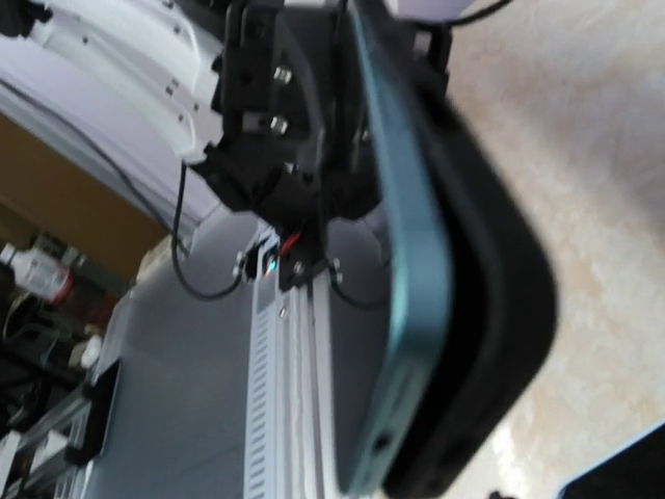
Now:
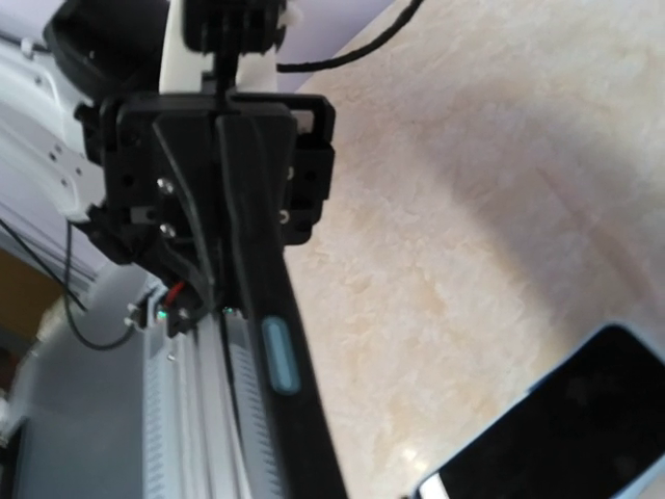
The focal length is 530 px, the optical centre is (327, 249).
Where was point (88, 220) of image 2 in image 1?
[205, 160]
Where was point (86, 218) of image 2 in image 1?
[203, 158]
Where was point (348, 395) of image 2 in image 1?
hidden
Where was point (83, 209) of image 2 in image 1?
[200, 147]
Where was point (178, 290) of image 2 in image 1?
[293, 242]
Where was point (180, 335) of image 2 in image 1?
[293, 289]
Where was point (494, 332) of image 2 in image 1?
[659, 324]
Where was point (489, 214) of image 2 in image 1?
[656, 192]
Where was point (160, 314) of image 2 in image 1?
[271, 265]
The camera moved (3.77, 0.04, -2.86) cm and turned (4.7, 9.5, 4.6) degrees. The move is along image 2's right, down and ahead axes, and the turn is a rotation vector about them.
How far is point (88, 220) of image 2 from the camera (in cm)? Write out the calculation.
In image 1: (205, 160)
Lens distortion: too large to triangulate
Depth ≈ 50.7 cm
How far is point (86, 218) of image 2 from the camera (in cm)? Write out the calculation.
In image 1: (203, 158)
Lens distortion: too large to triangulate
Depth ≈ 50.3 cm
